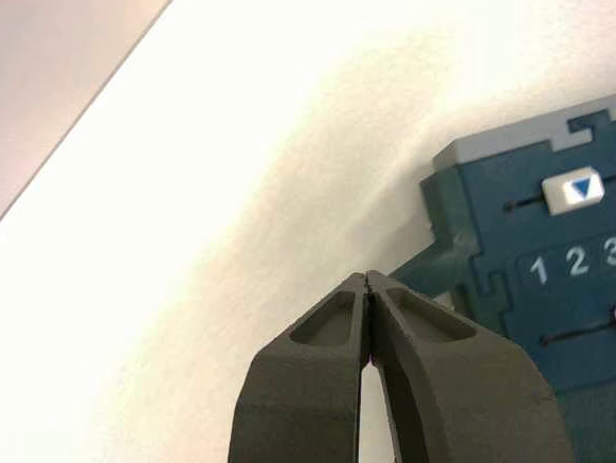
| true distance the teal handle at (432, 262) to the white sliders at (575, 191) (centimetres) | 6.6 |
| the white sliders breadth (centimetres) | 1.5 |
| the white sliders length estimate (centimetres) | 2.4 |
